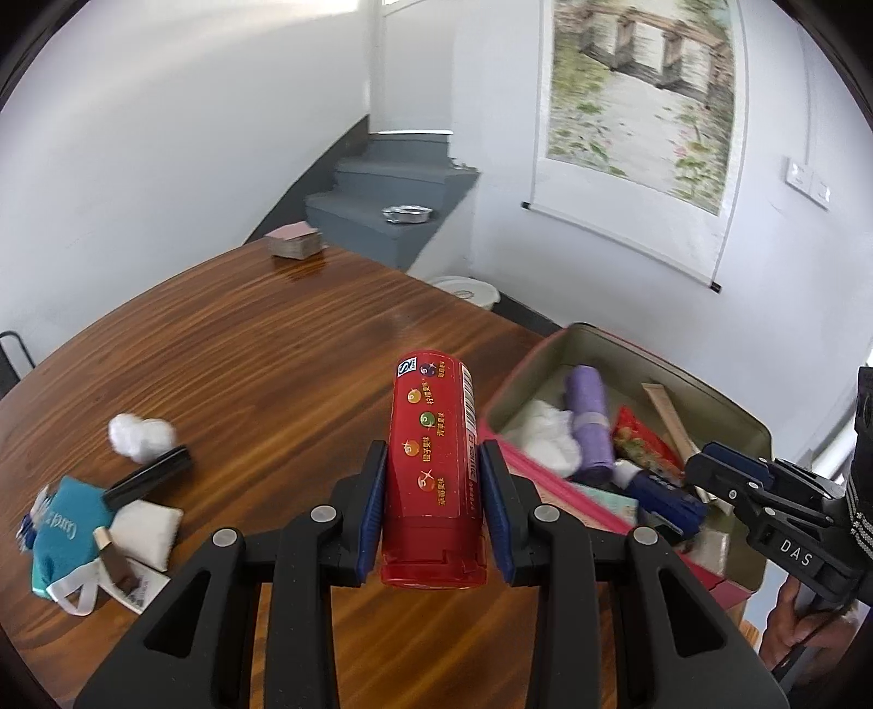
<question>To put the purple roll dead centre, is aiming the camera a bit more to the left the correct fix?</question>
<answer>no</answer>
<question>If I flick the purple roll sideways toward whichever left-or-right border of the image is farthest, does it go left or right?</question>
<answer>left</answer>
